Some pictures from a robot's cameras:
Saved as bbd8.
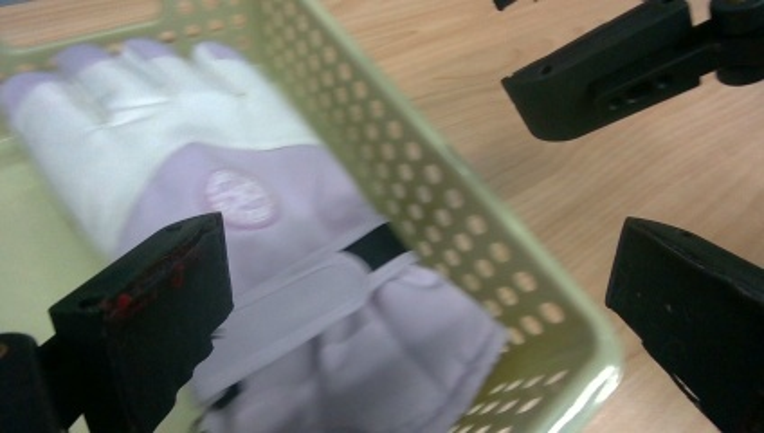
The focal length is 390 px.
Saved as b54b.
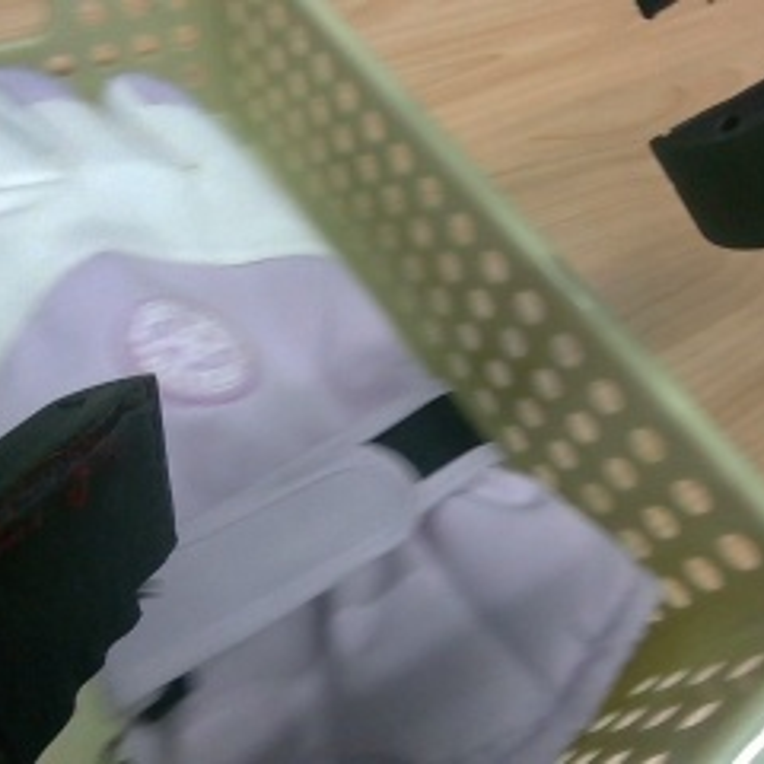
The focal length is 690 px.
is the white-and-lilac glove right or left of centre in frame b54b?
Left
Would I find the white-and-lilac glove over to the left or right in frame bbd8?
Left
